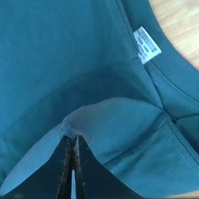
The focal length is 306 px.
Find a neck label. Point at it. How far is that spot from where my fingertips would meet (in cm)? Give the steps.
Where the fingertips would meet: pixel (73, 143), depth ≈ 14.9 cm
Neck label: pixel (145, 45), depth ≈ 24.4 cm
Ahead = object depth - fingertip depth = 24.4 - 14.9 = 9.5 cm
Right of the fingertips ≈ 5.7 cm
Down from the fingertips ≈ -6.6 cm
Total distance = √(ahead² + right² + down²) = √(9.5² + 5.7² + (-6.6)²) = 12.9 cm
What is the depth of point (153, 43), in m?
0.245
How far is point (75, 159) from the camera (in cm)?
11.3
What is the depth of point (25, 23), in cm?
25.7
